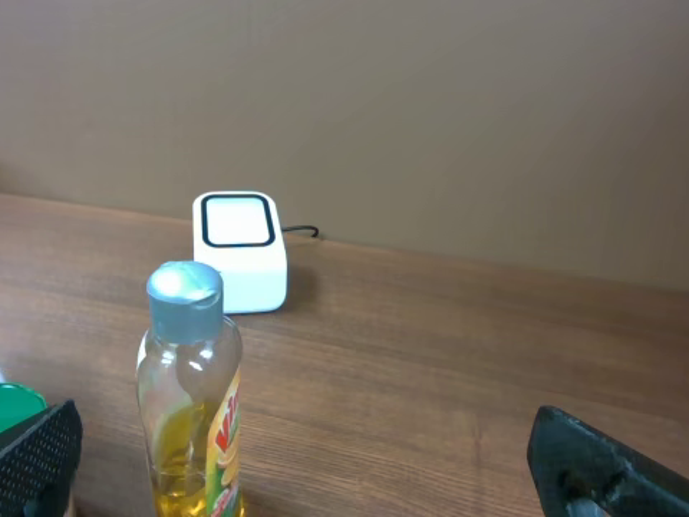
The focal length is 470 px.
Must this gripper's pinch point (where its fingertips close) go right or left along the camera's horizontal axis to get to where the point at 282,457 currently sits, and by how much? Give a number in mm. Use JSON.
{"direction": "left", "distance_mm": 34}

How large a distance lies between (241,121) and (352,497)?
0.47 meters

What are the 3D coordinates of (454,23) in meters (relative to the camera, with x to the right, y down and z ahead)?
(0.119, -0.257, 0.518)

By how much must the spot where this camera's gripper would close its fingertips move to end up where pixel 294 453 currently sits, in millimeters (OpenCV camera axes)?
(-26, 98, 220)

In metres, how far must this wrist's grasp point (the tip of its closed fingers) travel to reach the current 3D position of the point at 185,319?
0.10

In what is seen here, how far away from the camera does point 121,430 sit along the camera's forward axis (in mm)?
310

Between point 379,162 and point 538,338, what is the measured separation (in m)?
0.27

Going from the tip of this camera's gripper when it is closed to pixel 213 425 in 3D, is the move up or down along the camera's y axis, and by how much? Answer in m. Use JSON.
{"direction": "down", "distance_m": 0.040}

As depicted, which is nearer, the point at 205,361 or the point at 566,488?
the point at 566,488

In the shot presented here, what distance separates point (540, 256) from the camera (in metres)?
0.62

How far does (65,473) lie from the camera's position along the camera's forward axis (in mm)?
85

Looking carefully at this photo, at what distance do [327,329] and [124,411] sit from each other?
194 millimetres

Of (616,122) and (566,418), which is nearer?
(566,418)

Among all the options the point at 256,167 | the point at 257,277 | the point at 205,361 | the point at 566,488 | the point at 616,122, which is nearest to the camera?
the point at 566,488

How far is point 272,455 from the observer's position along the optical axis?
0.31 m

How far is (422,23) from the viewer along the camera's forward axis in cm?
52.1

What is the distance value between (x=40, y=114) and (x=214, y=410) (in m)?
0.63

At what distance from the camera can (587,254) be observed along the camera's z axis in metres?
0.61

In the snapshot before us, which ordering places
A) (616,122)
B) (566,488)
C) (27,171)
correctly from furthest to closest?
1. (27,171)
2. (616,122)
3. (566,488)

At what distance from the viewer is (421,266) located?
0.60 m

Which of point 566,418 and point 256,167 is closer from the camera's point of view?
point 566,418

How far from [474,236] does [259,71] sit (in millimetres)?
343

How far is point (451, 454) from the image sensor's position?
33.1 centimetres

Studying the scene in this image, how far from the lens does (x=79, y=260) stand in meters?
0.52

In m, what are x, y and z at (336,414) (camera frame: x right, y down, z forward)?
(-0.006, 0.117, 0.351)

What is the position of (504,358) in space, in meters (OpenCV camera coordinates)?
(0.146, 0.092, 0.441)

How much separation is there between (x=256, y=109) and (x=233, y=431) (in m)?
0.46
